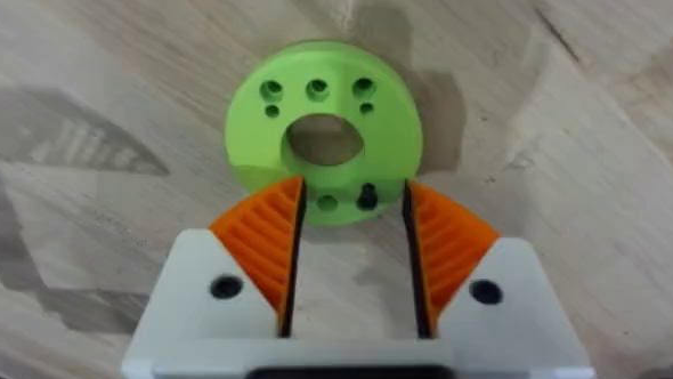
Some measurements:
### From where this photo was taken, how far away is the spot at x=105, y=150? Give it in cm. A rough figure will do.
about 22cm

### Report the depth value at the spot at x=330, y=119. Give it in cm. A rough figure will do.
about 20cm

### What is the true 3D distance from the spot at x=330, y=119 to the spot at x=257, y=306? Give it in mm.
about 110mm

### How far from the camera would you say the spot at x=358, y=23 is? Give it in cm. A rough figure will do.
about 17cm

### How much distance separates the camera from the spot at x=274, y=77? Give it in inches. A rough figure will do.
about 7in

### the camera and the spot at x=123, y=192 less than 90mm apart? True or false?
false

